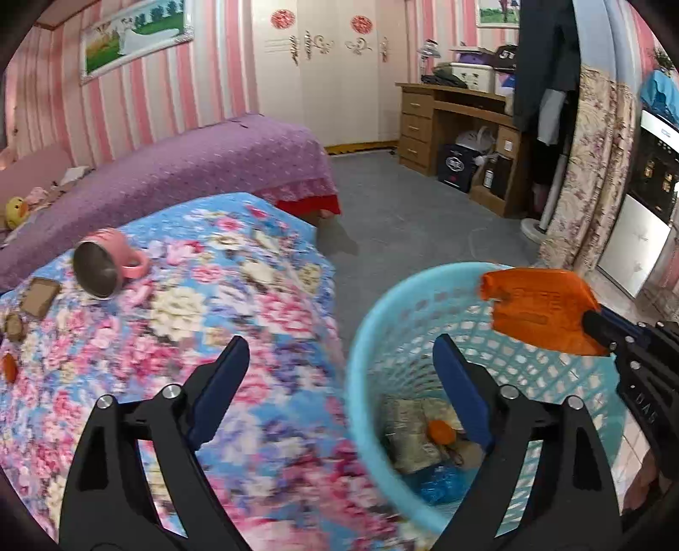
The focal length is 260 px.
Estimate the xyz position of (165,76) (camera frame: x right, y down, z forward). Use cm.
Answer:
(-171.8, -191.5, 161.0)

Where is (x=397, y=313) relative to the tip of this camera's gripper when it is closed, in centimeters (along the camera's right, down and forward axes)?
(4.7, 0.1, 7.9)

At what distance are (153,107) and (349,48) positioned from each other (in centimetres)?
198.5

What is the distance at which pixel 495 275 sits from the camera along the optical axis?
0.213 meters

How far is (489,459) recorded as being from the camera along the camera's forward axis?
0.043 meters

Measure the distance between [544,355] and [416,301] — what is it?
174mm

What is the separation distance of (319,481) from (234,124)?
181.3 centimetres

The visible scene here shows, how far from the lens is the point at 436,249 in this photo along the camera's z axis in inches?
43.85

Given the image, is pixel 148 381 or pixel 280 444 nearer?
pixel 280 444

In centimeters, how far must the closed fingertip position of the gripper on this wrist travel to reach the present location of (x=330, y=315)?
21.9

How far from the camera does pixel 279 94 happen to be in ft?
5.956

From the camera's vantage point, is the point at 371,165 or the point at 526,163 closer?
the point at 526,163

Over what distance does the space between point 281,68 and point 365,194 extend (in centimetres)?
137.7

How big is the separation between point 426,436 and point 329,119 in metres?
2.463

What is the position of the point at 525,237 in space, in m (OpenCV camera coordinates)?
(1.023, -0.177, 1.175)

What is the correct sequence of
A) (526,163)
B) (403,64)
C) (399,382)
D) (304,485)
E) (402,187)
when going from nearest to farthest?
1. (304,485)
2. (399,382)
3. (526,163)
4. (402,187)
5. (403,64)

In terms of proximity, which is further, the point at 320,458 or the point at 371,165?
the point at 371,165

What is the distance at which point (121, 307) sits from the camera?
20.5 centimetres

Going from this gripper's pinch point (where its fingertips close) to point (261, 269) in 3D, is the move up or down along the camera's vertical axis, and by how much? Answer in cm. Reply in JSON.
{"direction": "up", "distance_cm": 3.5}

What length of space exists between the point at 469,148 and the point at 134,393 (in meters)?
1.995

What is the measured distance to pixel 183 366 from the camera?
0.527 ft

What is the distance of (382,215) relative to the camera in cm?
136.2

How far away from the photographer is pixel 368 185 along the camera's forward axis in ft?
5.606

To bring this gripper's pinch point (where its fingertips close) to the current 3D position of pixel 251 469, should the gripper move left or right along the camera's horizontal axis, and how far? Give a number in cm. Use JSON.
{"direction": "left", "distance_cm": 4.8}

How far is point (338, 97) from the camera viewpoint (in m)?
2.032

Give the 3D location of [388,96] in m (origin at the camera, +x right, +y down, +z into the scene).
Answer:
(0.496, -1.751, 2.188)

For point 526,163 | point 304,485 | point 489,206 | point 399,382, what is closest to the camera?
point 304,485
